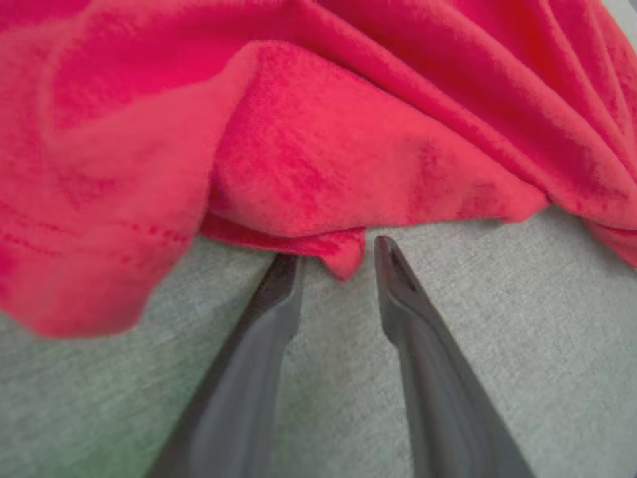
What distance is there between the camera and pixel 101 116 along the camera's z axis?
82 mm

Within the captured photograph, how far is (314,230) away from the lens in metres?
0.095

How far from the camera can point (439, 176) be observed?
0.112 m

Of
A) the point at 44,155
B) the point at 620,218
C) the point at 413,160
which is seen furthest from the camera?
the point at 620,218

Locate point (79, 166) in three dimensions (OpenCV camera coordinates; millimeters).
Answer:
(-56, -17, 76)

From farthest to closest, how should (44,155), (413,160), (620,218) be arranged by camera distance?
1. (620,218)
2. (413,160)
3. (44,155)

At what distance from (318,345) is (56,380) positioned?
0.200 ft

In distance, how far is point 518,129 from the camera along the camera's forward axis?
0.126 meters

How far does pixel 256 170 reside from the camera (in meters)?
0.088

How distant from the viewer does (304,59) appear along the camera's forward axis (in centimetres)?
10.0

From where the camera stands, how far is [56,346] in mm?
71

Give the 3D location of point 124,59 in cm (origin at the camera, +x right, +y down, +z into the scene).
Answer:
(-5.1, -4.8, 8.4)

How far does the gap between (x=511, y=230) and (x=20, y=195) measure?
0.526 ft

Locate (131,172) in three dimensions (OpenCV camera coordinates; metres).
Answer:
(-0.044, -0.016, 0.076)

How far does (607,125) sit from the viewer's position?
0.144 m

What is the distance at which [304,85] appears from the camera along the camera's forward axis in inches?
3.86

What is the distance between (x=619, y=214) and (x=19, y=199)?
0.696ft

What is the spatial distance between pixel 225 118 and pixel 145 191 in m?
0.028

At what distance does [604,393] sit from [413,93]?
15.9cm

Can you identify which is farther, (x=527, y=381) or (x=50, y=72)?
(x=527, y=381)

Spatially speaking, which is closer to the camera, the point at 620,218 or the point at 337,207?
the point at 337,207

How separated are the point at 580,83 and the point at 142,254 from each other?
0.195 metres

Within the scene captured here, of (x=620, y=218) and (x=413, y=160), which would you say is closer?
(x=413, y=160)
